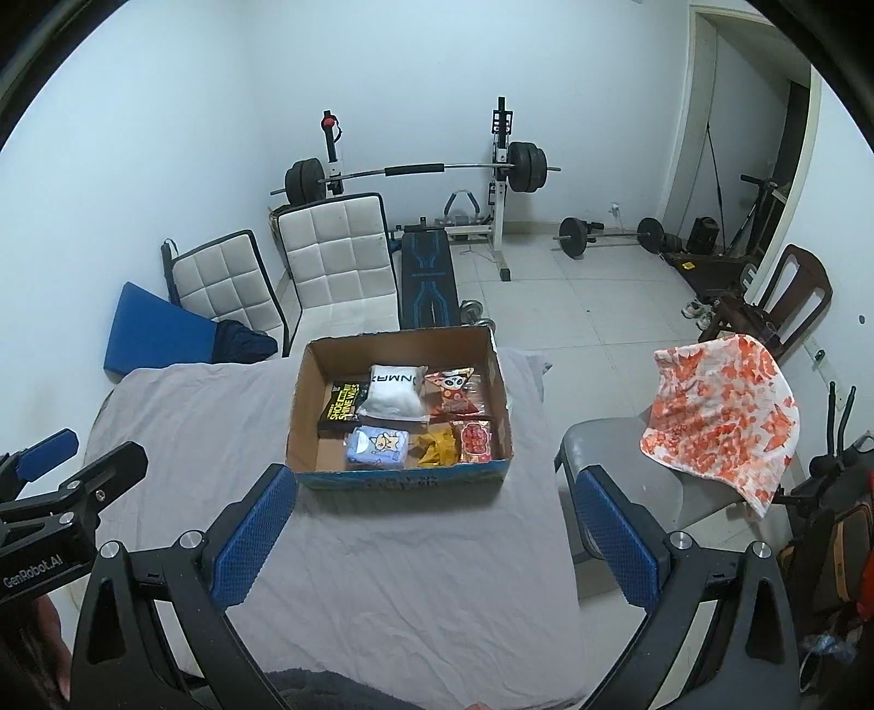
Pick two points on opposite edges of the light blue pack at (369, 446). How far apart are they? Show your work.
True span ≈ 10.7 cm
Edges: (346, 443), (408, 452)
Apparent span = √((408 - 346)² + (452 - 443)²) = 63 px
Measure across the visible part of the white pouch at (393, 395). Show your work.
True span ≈ 10.0 cm
Edges: (392, 420), (395, 366)
Apparent span = √((395 - 392)² + (420 - 366)²) = 54 px
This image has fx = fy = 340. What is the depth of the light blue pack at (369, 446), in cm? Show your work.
Distance = focal length × true span / apparent span = 340 × 10.7 / 63 = 57.7 cm
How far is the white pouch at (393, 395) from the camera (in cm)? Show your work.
Distance = focal length × true span / apparent span = 340 × 10.0 / 54 = 63.0 cm
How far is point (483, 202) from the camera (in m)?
2.158
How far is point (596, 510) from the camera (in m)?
0.094
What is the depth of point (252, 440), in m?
0.598
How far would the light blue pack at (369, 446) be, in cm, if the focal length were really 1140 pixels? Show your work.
Distance = focal length × true span / apparent span = 1140 × 10.7 / 63 = 193.6 cm
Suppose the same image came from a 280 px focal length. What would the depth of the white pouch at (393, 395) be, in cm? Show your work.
Distance = focal length × true span / apparent span = 280 × 10.0 / 54 = 51.9 cm
